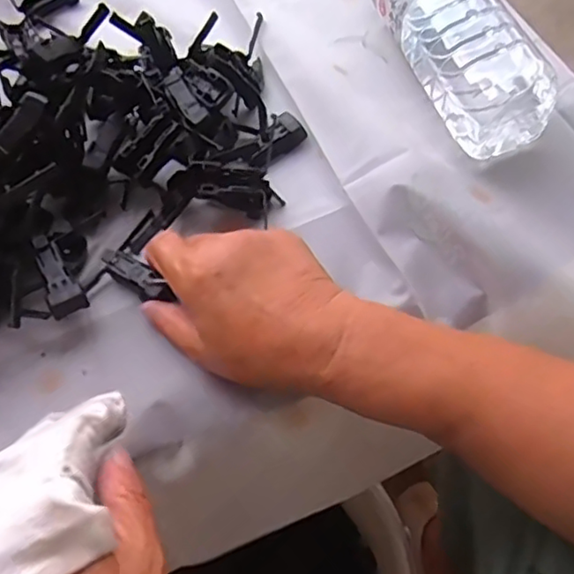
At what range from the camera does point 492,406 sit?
292 millimetres

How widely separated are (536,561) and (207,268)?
0.262m

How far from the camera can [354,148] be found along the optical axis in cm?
39.1

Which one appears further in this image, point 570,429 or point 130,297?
point 130,297

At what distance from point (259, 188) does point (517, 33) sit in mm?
186

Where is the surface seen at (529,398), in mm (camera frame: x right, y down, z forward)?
(117, 54, 294)

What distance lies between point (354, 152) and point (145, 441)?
0.700ft

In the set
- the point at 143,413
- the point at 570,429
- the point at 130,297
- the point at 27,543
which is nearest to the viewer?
the point at 27,543

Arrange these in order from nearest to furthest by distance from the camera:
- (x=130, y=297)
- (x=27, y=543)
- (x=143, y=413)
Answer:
(x=27, y=543)
(x=143, y=413)
(x=130, y=297)

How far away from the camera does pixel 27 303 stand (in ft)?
1.189

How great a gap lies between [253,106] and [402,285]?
17.0 centimetres

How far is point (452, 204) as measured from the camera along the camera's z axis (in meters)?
0.361

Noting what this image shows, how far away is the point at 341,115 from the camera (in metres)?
0.404

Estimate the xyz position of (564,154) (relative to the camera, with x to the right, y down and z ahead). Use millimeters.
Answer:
(177, -84, 384)

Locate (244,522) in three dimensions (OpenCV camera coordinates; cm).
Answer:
(-2.6, 14.4, 38.2)

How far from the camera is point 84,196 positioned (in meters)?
0.399

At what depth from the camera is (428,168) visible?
0.372 metres

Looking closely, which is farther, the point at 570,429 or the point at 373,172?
the point at 373,172

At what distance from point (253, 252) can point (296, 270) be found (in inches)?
0.97

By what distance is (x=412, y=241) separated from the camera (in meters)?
0.361

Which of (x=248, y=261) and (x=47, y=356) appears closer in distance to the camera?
(x=248, y=261)

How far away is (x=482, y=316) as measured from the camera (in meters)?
0.356

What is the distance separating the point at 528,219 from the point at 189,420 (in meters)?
0.229
